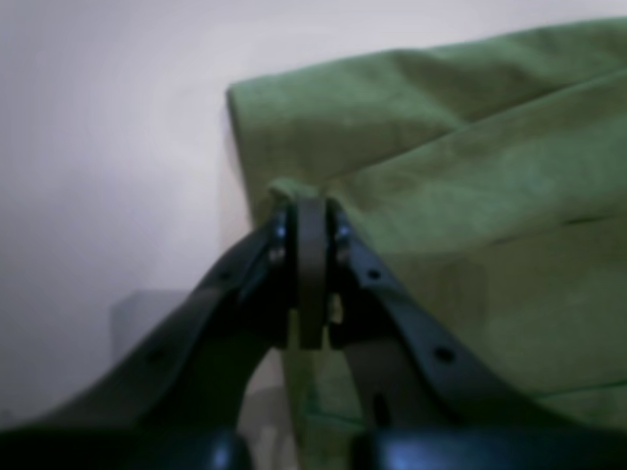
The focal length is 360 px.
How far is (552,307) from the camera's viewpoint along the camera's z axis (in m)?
0.14

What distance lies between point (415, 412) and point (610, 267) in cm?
12.8

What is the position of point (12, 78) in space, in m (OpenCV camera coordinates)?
(-0.120, -0.062, 0.136)

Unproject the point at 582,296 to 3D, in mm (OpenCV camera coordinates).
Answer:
(105, 24, 141)

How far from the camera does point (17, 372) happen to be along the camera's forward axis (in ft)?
0.47

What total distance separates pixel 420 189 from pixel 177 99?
0.10 metres

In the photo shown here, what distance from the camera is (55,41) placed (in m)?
0.14

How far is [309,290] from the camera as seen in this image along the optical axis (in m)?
0.10

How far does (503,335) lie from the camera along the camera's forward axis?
0.456ft

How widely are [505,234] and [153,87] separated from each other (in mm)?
145

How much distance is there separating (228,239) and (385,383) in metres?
0.09

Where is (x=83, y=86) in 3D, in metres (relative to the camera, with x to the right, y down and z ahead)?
(-0.090, -0.058, 0.136)

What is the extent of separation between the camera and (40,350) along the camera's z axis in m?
0.14

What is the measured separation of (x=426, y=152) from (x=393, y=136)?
0.01m

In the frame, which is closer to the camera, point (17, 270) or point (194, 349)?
point (194, 349)

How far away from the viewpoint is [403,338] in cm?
6.6

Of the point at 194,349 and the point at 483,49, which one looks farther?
the point at 483,49

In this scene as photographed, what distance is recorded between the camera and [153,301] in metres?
0.14

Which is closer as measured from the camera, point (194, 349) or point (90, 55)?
point (194, 349)

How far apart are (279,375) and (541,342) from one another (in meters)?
0.10

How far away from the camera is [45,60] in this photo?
13.5cm
